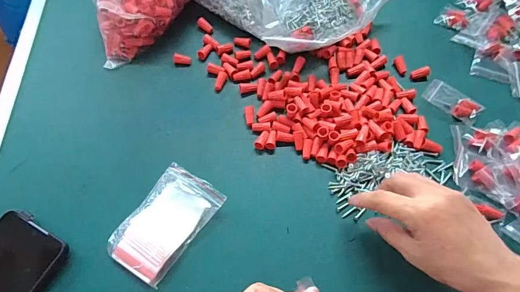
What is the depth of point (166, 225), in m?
0.353
